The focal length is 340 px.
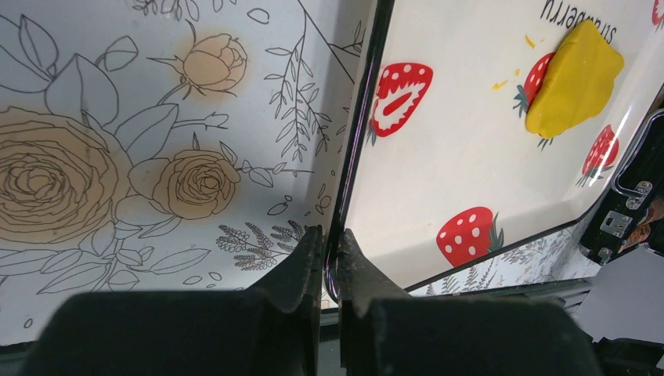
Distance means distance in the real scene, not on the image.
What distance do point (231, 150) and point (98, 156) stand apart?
0.038 m

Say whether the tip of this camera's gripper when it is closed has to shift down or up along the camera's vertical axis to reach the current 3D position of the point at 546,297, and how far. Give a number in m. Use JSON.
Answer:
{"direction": "down", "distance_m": 0.135}

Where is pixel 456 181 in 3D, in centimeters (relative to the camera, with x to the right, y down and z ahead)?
(7.4, -0.6, 20.4)

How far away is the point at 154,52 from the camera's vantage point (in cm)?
9.0

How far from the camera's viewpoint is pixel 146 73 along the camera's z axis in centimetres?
9.1

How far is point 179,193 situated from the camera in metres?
0.111

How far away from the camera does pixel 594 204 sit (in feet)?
1.349

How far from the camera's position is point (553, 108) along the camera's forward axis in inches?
9.07

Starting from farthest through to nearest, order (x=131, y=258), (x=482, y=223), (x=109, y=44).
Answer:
(x=482, y=223), (x=131, y=258), (x=109, y=44)

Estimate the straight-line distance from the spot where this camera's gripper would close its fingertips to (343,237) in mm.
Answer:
25

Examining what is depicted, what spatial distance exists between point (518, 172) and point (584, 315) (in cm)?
65.6

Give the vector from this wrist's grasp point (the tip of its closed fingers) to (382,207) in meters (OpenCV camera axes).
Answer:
(0.027, -0.011, 0.025)

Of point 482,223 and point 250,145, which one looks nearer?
point 250,145

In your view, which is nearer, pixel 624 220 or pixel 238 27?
pixel 238 27

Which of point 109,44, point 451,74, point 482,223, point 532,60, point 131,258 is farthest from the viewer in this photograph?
point 482,223

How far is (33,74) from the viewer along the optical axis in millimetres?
79

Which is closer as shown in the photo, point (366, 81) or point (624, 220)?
point (366, 81)

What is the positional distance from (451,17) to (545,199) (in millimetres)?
235

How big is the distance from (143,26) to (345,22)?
0.064m

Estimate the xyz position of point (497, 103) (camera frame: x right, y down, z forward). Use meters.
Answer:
(0.094, -0.051, 0.192)

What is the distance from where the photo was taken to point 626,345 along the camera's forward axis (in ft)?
1.353

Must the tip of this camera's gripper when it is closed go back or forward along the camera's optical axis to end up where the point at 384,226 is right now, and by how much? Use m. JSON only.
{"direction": "forward", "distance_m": 0.035}

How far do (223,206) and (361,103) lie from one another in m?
0.066

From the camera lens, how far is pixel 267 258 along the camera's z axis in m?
0.146

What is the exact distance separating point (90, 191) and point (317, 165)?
78mm

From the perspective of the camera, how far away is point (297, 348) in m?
0.055

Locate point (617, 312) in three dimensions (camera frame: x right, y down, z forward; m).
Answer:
(0.564, 0.240, 0.661)
